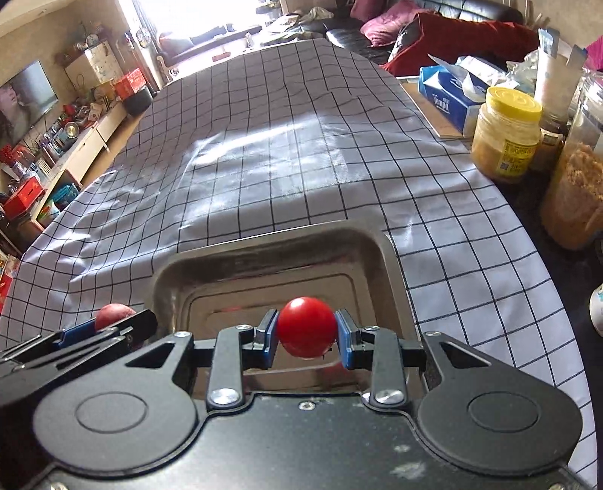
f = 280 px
Prompt: Between the spot at pixel (447,349) and the spot at pixel (191,98), what's the distance (mm)? Just the number.
Response: 668

Prompt: So which is further, the spot at pixel (316,210) or the spot at pixel (434,329)?
Response: spot at pixel (316,210)

Prompt: Depth reading at the spot at pixel (447,349) (mm)? Just the number.
Response: 77

Prompt: Find the depth of the spot at pixel (191,98). (Unit: mm) Just the number.
Response: 537

Prompt: Could you estimate how far the spot at pixel (195,179) is from the camera (mm)? Just the number.
Response: 388

Prompt: Does the spot at pixel (199,335) or the spot at pixel (250,65) sit farther from the camera?
Response: spot at pixel (250,65)

Prompt: Estimate the real-world distance between the spot at pixel (434,329) and the spot at pixel (195,179). (Unit: mm) Just the number.
Response: 367

Prompt: If you stretched a string from the spot at pixel (250,65) straight to the spot at pixel (199,335), how long would it be (mm)? Just the number.
Response: 569

